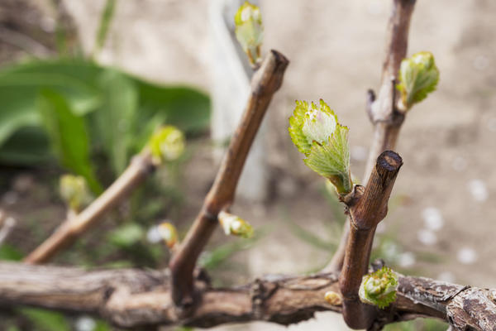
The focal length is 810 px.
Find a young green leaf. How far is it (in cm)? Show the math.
Pixel: (68, 136)
Opposite edges: (45, 90), (97, 193)
Size in pixels = √((97 − 45)² + (193 − 90)²) = 115 px
Physical size ≈ 7.7 cm
Distance = focal length × physical size / size in pixels = 810 × 7.7 / 115 = 54.2 cm
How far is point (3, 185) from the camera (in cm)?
67.7
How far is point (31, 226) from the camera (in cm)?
62.7
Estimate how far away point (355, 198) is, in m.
0.229
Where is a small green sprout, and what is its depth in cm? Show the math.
Pixel: (322, 142)
Opposite edges: (300, 101), (348, 192)
Size in pixels = √((348 − 300)² + (192 − 101)²) = 103 px
Physical size ≈ 2.8 cm
Distance = focal length × physical size / size in pixels = 810 × 2.8 / 103 = 22.0 cm
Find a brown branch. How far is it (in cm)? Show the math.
Pixel: (226, 177)
Opposite edges: (174, 301), (279, 53)
Size in pixels = √((279 − 174)² + (301 − 53)²) = 269 px
Physical size ≈ 9.4 cm
Distance = focal length × physical size / size in pixels = 810 × 9.4 / 269 = 28.3 cm
